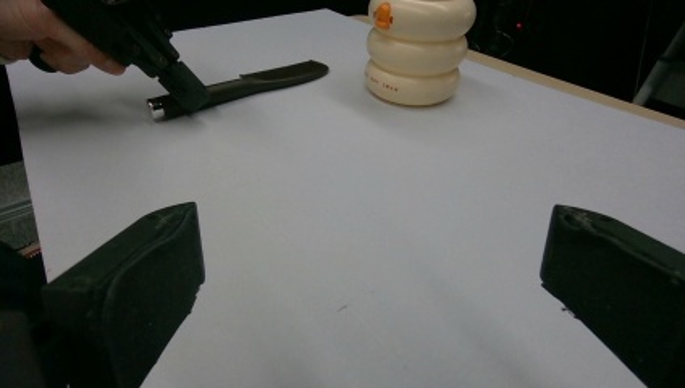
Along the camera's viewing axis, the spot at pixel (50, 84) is 395 millimetres out.
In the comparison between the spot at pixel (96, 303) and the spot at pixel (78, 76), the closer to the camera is the spot at pixel (96, 303).
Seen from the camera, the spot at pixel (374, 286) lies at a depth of 196 millimetres.
